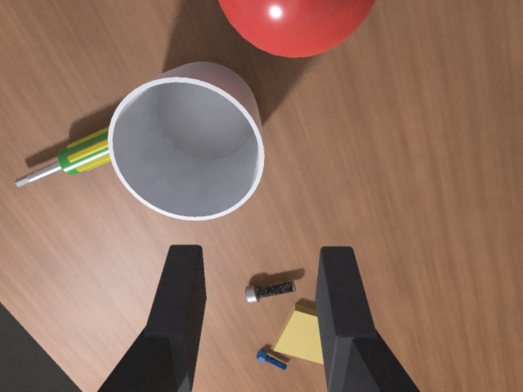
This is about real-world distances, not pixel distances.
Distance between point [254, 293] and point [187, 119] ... 5.0 inches
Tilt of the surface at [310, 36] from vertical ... 52°
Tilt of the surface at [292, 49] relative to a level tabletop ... 53°
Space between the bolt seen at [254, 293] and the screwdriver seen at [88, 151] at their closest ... 4.7 inches
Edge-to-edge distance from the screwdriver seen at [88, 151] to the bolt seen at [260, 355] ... 7.3 inches
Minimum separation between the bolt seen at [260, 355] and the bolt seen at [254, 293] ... 2.2 inches
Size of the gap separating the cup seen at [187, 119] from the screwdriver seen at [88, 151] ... 0.5 inches
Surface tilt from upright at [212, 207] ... 4°
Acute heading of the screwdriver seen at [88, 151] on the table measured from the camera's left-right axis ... 24°
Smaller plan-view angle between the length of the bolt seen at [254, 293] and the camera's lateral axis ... 18°
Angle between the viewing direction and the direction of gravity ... 31°
